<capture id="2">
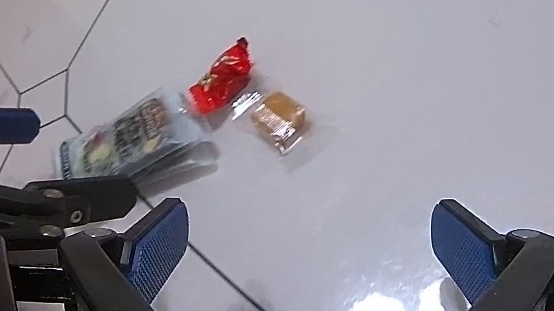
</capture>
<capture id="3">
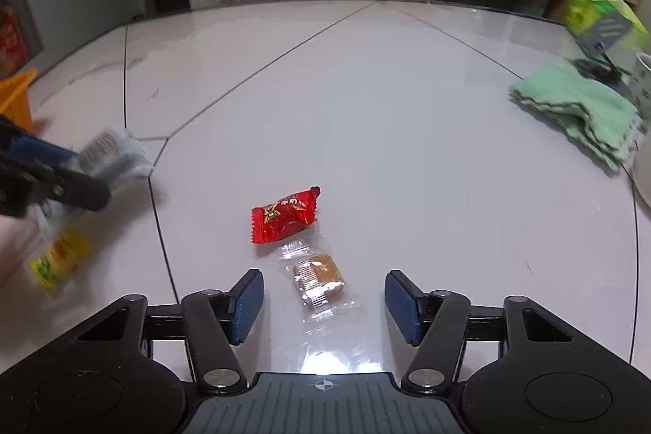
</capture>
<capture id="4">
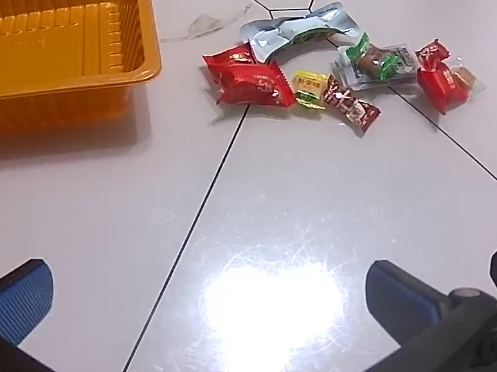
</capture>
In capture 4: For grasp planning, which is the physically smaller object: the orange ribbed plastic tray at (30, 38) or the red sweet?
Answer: The red sweet
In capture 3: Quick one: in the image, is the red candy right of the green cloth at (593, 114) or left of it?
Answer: Left
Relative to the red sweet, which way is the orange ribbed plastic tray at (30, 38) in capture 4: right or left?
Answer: Left
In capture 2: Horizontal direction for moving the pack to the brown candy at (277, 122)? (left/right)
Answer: Right
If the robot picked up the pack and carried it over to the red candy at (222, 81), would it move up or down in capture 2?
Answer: Up
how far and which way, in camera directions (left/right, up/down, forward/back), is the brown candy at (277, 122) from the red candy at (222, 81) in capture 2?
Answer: 30 mm right, then 19 mm down, then 23 mm back
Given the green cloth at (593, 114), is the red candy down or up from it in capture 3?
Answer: Down
